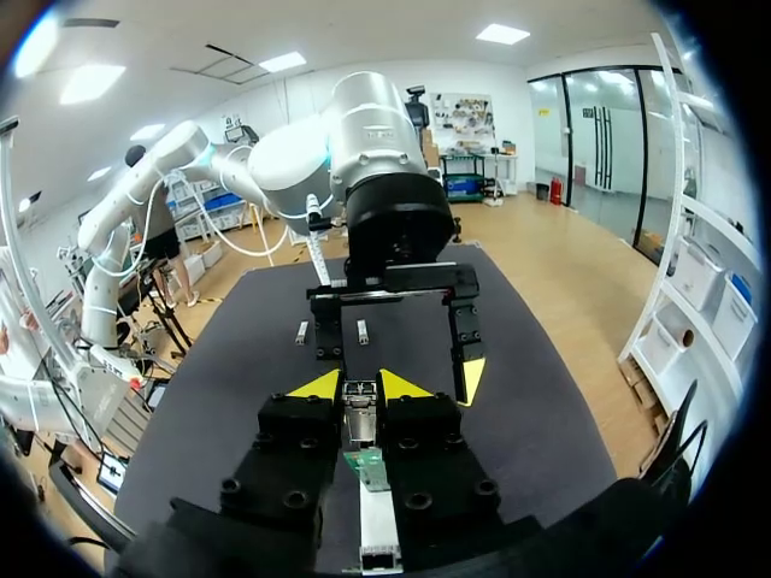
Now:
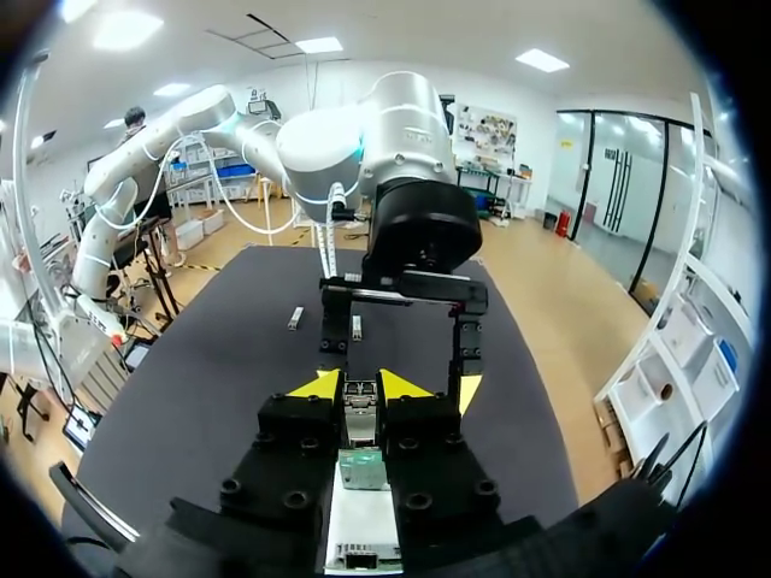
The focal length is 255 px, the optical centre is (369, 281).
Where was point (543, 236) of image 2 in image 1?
[539, 208]
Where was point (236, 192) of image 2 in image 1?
[230, 220]
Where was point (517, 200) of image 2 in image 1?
[506, 177]
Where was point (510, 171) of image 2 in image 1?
[493, 150]
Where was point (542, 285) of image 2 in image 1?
[546, 257]
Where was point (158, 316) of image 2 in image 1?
[173, 354]
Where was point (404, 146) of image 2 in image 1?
[366, 145]
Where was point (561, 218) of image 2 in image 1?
[553, 186]
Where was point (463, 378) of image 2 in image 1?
[465, 364]
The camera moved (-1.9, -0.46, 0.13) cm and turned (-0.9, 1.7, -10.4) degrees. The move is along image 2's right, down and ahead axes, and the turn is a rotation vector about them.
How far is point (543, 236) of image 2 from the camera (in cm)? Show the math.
Same point in image 1: (539, 208)
Lens distortion: too large to triangulate
Depth ≈ 310.3 cm
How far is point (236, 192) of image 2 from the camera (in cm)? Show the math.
Same point in image 1: (230, 220)
Lens distortion: too large to triangulate
Depth ≈ 389.7 cm
